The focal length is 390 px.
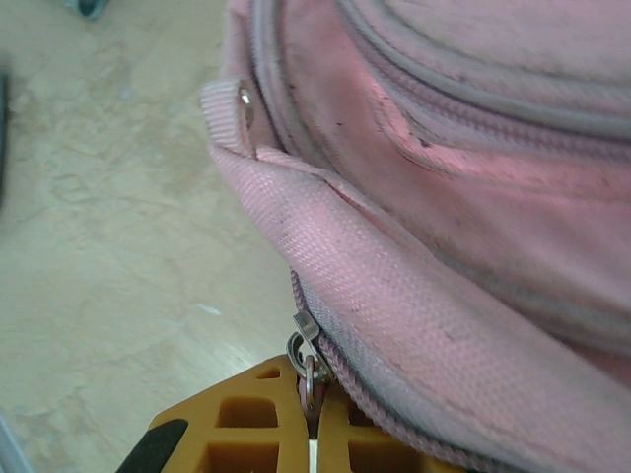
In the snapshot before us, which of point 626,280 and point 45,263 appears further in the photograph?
point 45,263

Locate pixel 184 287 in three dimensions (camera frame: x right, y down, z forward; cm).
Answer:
(-7.1, 2.9, 21.5)

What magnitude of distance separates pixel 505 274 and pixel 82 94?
0.31m

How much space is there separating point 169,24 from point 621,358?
31.0 cm

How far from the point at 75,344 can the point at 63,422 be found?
0.04 metres

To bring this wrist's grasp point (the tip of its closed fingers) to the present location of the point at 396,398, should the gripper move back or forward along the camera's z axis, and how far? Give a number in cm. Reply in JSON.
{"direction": "back", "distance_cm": 3.5}

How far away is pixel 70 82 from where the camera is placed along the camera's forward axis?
0.972ft

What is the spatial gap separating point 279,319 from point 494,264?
0.338ft

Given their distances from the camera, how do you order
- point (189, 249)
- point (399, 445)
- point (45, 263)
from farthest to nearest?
point (45, 263) > point (189, 249) > point (399, 445)

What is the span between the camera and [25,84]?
318 mm

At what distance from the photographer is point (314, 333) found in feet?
0.24

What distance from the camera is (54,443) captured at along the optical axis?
8.74 inches

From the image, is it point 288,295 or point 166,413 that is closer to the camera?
point 166,413

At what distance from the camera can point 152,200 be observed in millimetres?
238

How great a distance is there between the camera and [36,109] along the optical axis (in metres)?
0.30

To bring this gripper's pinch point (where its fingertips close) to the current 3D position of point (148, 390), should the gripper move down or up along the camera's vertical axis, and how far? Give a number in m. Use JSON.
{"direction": "down", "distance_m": 0.051}

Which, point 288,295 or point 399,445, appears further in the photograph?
point 288,295

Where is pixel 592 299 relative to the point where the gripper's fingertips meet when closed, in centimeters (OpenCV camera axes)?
(8.7, -1.4, 2.7)

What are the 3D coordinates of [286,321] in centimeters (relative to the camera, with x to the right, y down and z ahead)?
(-1.3, 4.2, 18.9)

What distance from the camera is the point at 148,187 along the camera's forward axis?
9.51 inches

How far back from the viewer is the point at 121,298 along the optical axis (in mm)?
229

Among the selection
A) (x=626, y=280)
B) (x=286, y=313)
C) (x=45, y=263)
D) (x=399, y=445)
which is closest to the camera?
(x=399, y=445)

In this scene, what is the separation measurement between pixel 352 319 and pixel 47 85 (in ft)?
1.15

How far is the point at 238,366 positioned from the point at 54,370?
5.09 inches

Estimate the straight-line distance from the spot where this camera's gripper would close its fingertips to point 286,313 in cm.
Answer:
9.7

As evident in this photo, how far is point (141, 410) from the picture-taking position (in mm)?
207

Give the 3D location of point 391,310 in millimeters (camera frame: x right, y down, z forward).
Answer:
(13, 12, 62)
